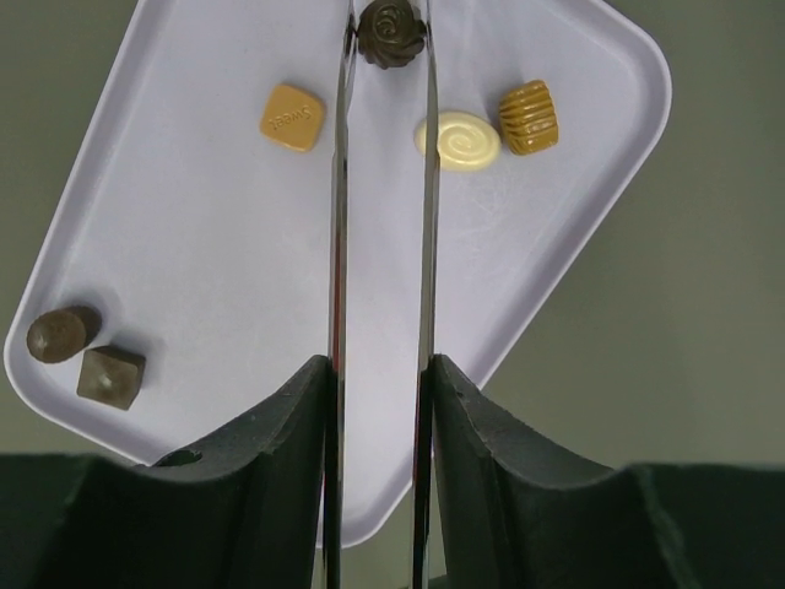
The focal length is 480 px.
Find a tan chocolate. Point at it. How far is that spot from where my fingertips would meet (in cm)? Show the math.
Where the fingertips would meet: at (380, 363), depth ≈ 14.9 cm
Tan chocolate: at (292, 117), depth ≈ 21.3 cm
Ahead = object depth - fingertip depth = 21.3 - 14.9 = 6.4 cm
Right of the fingertips ≈ -4.1 cm
Down from the fingertips ≈ -10.1 cm
Distance = √(ahead² + right² + down²) = √(6.4² + (-4.1)² + (-10.1)²) = 12.6 cm
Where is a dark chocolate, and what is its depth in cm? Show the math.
Location: (390, 31)
Edge pixels: (358, 34), (425, 34)
Size in the image = 425 - 358 = 67 px
Physical size ≈ 2.7 cm
Depth = focal length · physical size / size in the image = 480 · 2.7 / 67 = 19.3 cm
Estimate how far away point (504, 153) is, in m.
0.226
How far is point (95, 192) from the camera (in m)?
0.231
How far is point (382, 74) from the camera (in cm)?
21.7
